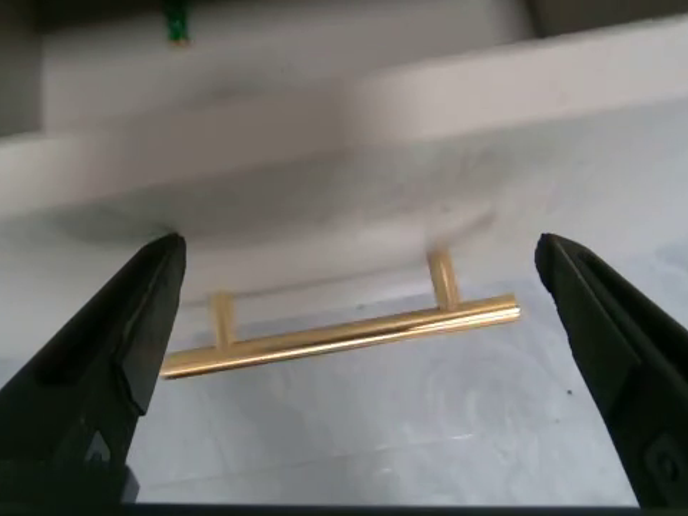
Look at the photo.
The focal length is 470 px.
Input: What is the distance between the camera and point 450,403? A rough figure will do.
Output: 62 centimeters
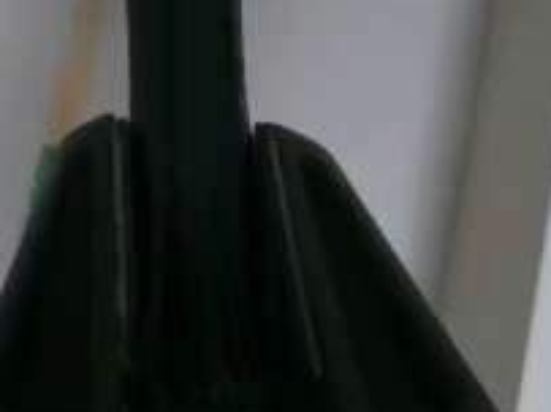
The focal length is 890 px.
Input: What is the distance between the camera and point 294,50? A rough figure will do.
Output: 52 centimeters
